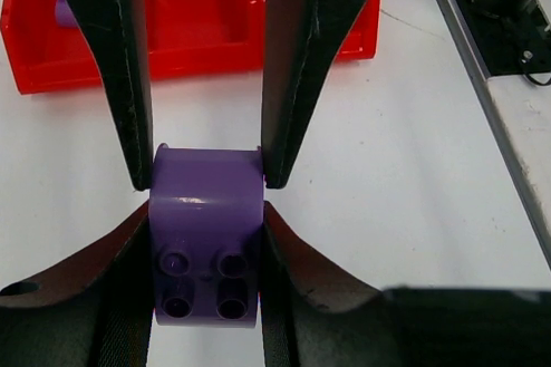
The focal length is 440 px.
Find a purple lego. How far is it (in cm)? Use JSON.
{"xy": [206, 204], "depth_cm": 12.0}
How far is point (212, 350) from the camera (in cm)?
34.7
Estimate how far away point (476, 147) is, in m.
0.432
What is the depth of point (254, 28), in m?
0.423
